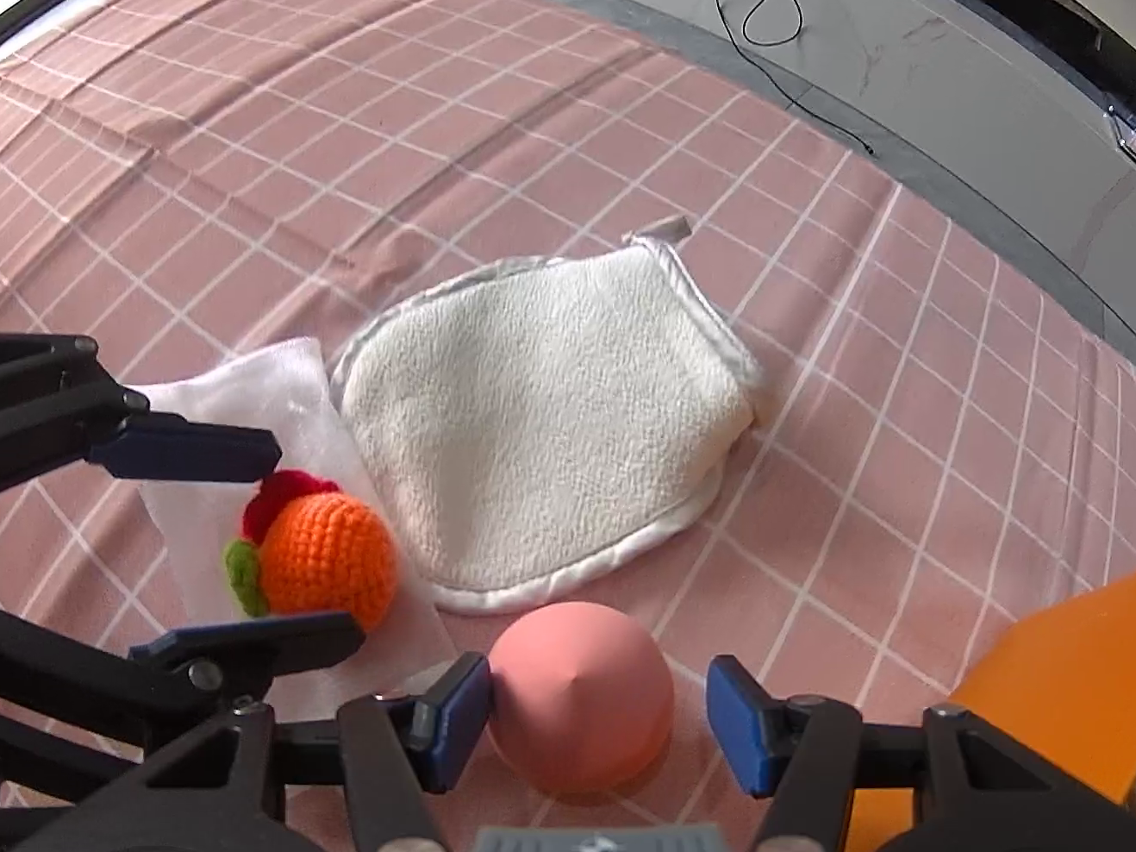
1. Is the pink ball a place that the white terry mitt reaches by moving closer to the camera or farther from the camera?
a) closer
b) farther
a)
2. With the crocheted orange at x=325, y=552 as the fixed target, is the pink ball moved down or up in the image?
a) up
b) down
a)
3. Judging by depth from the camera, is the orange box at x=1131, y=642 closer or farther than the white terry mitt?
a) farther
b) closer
b)
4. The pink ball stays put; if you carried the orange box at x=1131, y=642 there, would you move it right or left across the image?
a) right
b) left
b)
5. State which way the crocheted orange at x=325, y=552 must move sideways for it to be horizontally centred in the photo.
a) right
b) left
a)
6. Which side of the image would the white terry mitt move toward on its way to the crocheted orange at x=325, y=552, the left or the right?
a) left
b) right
a)
